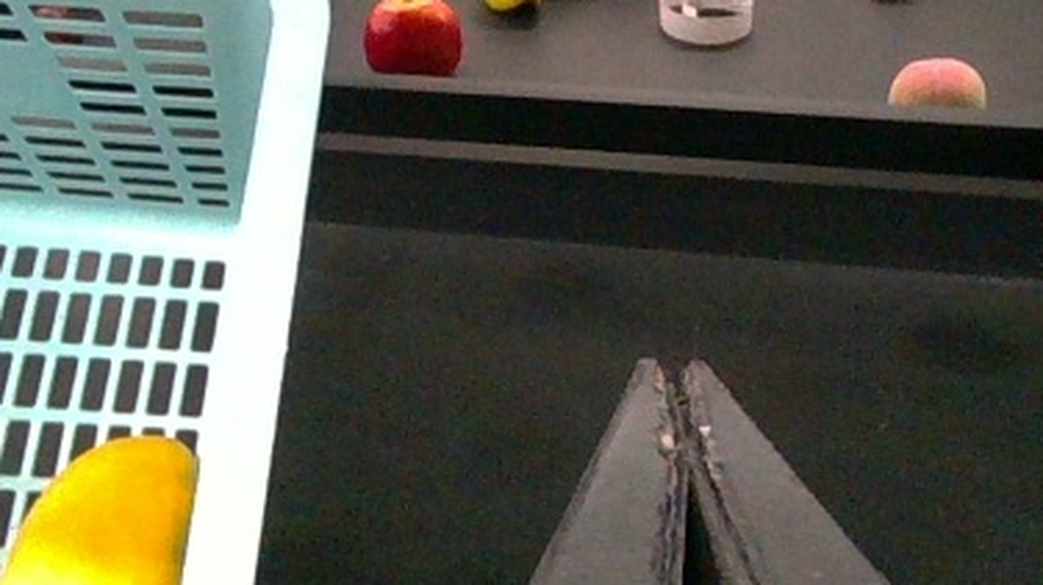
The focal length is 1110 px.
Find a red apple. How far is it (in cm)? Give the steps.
Position in the image: (417, 29)
Opposite edges: (364, 31), (461, 31)
Apparent span = 461 - 364 = 97 px
Actual span ~ 9.2 cm
Distance from the camera = focal length * actual span / apparent span = 1110 * 9.2 / 97 = 105.3 cm
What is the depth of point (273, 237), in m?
0.31
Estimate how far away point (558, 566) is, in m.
0.07
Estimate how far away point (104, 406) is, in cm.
45.9
